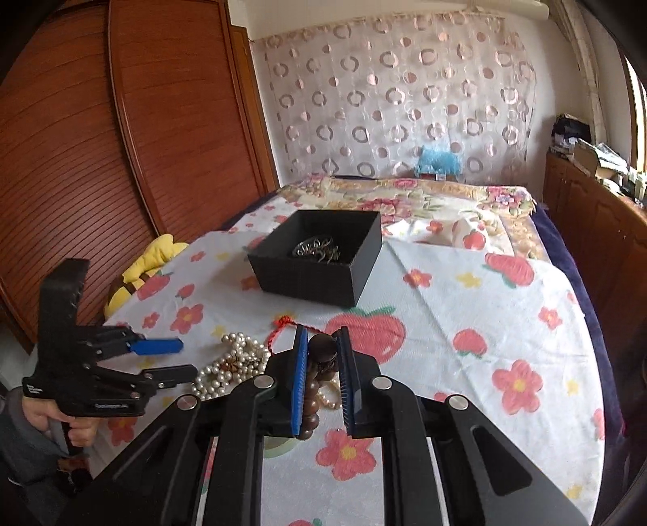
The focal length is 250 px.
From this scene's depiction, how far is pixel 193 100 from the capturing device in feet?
2.692

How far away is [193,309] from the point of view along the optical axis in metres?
0.309

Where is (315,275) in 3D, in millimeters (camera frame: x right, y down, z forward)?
(-7, 3, 254)

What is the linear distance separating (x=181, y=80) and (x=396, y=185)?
4.037 ft

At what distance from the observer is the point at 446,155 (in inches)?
64.63

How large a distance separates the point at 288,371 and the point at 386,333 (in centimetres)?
16.4

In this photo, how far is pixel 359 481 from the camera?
12.6 cm

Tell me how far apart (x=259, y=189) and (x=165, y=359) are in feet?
4.311

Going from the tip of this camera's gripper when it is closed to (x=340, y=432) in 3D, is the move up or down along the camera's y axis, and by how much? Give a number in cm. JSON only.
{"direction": "down", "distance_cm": 8.5}

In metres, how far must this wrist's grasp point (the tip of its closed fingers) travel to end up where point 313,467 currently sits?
0.106

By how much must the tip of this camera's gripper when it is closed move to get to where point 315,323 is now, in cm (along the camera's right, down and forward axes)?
(-0.8, 1.7, 12.8)

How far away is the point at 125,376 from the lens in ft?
0.454

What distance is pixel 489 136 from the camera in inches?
54.40

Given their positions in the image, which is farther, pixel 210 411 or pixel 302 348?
pixel 302 348

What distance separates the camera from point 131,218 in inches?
28.72

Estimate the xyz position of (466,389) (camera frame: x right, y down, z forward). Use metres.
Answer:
(0.119, 0.097, 0.164)

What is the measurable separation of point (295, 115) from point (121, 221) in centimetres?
179.6

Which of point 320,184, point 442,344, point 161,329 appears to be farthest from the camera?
point 320,184

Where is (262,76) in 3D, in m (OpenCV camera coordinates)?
(-0.553, -1.813, 1.726)

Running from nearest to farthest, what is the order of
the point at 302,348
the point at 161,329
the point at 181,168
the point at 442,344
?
1. the point at 302,348
2. the point at 442,344
3. the point at 161,329
4. the point at 181,168

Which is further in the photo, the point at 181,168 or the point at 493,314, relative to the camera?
the point at 181,168

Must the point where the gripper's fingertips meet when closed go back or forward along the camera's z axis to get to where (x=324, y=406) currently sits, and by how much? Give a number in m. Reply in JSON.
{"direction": "forward", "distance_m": 0.052}

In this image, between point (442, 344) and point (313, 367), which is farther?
point (442, 344)

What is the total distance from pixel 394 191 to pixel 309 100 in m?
1.289

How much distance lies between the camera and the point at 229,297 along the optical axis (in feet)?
1.039

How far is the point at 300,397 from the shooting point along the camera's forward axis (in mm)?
77

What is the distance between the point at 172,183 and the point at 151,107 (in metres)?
0.358
